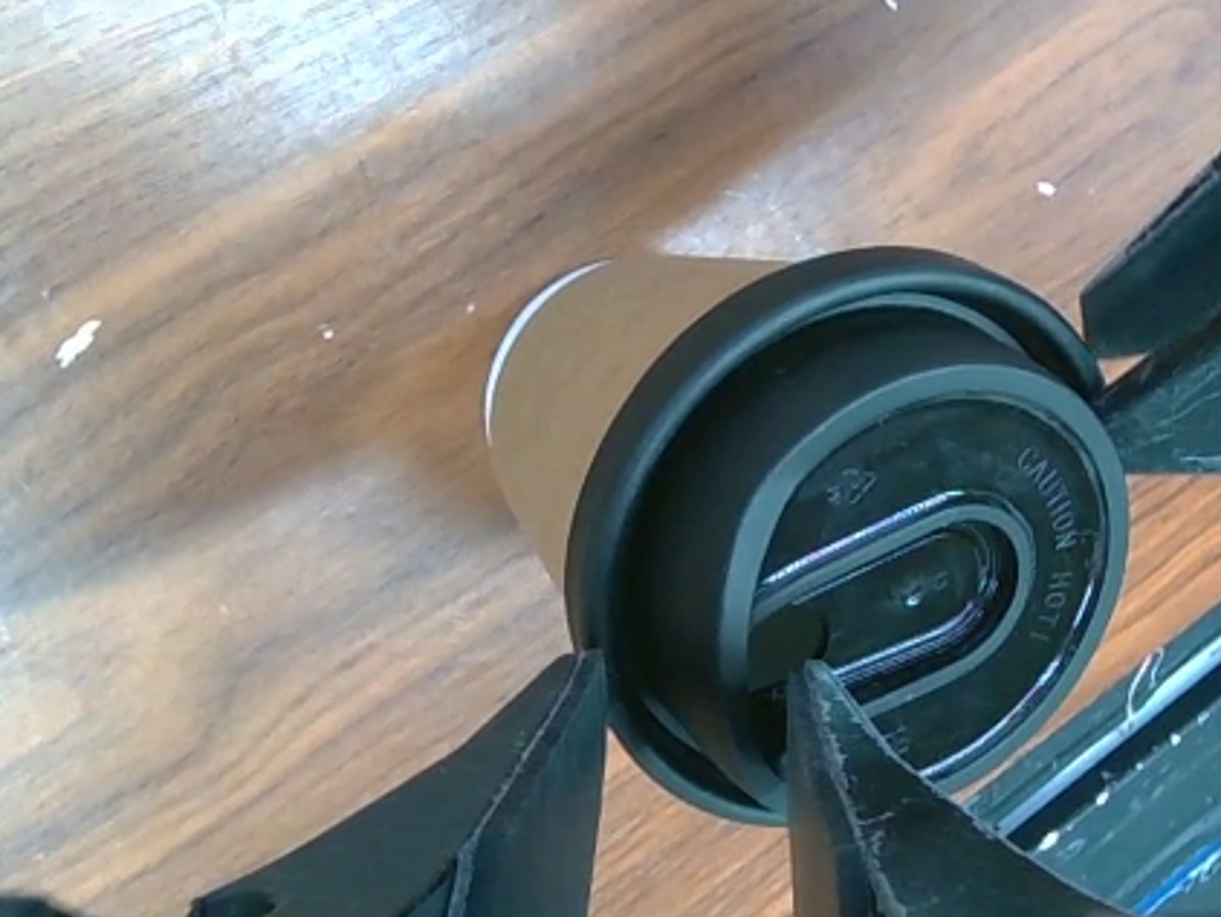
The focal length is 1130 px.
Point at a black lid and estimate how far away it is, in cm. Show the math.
Position in the image: (860, 472)
Edges: (572, 583), (1120, 475)
Size in pixels = √((1120 - 572)² + (583 - 475)²) = 559 px
Real size ≈ 7.7 cm
Depth = focal length × real size / size in pixels = 1130 × 7.7 / 559 = 15.6 cm
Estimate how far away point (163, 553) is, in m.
0.205
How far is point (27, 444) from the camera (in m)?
0.189
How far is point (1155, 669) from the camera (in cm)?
36.9
